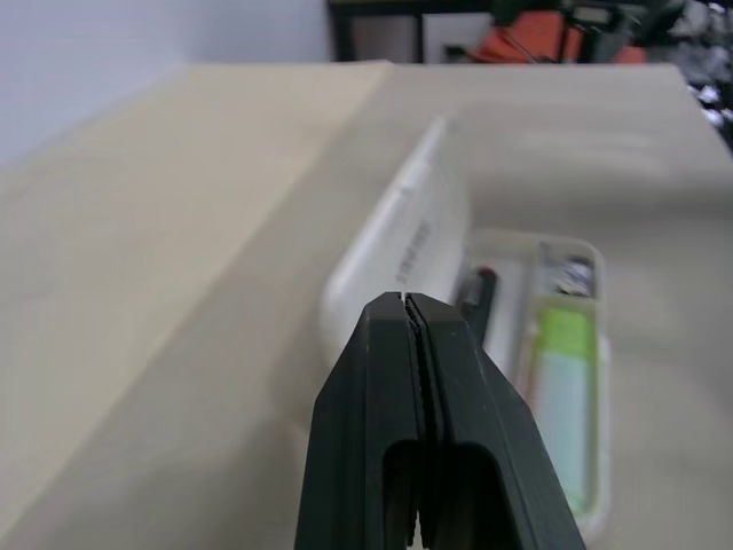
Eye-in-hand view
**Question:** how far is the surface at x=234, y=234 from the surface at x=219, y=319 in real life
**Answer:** 10.0 cm

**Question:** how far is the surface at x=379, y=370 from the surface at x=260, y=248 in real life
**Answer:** 30.4 cm

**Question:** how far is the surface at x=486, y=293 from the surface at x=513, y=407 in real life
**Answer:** 20.8 cm

